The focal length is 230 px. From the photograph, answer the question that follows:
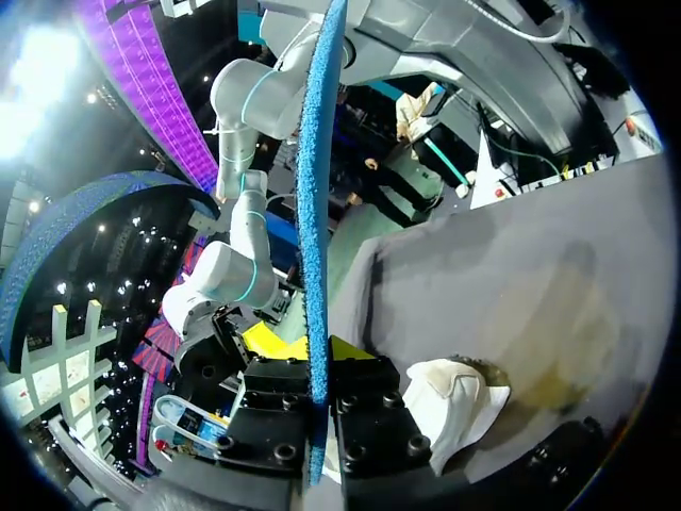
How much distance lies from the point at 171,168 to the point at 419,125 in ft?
17.96

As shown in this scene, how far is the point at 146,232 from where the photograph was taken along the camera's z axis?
437.3 centimetres

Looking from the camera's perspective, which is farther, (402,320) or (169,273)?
(169,273)

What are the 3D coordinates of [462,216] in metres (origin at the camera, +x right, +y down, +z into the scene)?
(0.268, -0.078, 0.402)

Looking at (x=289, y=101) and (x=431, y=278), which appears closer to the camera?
(x=289, y=101)

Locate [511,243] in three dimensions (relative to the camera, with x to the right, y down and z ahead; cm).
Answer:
(26.6, -1.7, 25.5)

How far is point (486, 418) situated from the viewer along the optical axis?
0.15 m

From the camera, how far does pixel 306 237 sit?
6.1cm

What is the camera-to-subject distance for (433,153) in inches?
62.77

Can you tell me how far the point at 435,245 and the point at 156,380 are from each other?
7.57 m

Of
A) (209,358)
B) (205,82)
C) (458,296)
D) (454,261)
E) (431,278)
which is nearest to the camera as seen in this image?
(209,358)

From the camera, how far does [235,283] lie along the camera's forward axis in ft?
1.28

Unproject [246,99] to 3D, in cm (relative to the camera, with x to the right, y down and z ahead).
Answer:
(-14.7, -26.7, 30.0)

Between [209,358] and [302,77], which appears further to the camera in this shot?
[302,77]

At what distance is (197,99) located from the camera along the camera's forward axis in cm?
380.0

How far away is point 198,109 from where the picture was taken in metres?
4.01

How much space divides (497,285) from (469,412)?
0.605 feet

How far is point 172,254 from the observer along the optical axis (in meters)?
5.65

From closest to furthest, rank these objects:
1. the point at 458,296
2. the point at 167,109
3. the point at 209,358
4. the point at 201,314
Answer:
the point at 209,358 → the point at 201,314 → the point at 458,296 → the point at 167,109

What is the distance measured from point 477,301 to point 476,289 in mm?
22

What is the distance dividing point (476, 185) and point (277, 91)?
0.75 metres

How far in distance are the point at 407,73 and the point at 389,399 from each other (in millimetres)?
626

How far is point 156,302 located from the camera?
511.6 centimetres
